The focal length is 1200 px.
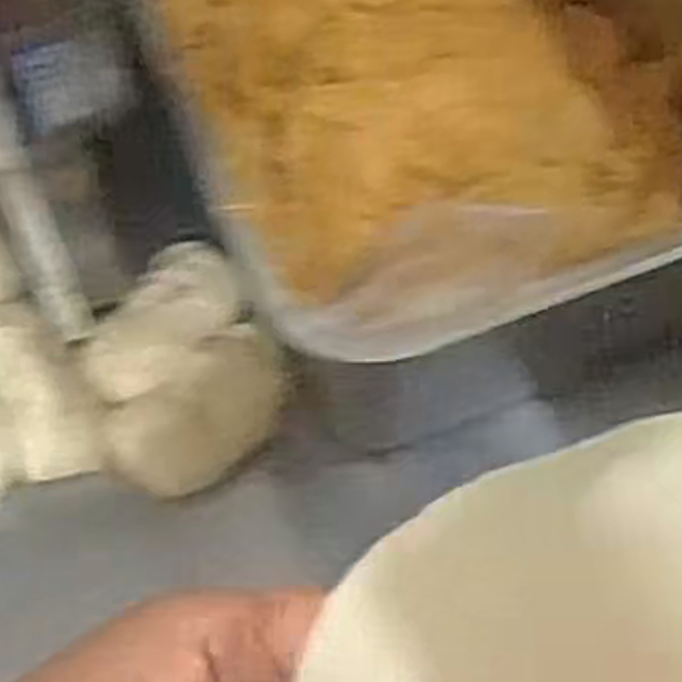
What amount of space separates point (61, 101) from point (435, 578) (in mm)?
309

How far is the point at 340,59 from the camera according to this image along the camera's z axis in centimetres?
60.2

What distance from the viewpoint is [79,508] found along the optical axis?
60.0 cm

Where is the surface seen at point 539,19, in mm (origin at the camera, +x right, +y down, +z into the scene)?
(107, -173, 634)

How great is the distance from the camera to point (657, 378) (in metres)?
0.56

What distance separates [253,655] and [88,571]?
0.34 meters

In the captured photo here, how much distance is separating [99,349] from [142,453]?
6.1cm

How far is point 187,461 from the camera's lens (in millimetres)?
591

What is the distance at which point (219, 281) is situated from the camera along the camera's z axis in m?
0.63

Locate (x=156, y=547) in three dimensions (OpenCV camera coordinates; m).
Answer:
(-0.091, 0.101, 0.597)

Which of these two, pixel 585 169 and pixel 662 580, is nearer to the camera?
pixel 662 580

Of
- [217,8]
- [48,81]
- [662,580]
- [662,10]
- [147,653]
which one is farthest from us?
[217,8]

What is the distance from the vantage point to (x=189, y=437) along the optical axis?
0.59 m

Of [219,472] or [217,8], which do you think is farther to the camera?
[217,8]

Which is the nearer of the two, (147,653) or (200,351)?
(147,653)

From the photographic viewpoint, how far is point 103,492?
0.60 metres

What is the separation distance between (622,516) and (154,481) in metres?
0.42

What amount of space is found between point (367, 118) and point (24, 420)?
0.22 meters

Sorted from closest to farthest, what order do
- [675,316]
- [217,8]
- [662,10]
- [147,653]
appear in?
[147,653] → [675,316] → [662,10] → [217,8]

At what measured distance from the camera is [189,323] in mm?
614

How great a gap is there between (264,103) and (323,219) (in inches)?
3.08

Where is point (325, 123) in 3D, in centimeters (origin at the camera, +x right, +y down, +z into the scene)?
(-0.8, -10.8, 58.9)

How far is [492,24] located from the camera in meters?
0.63
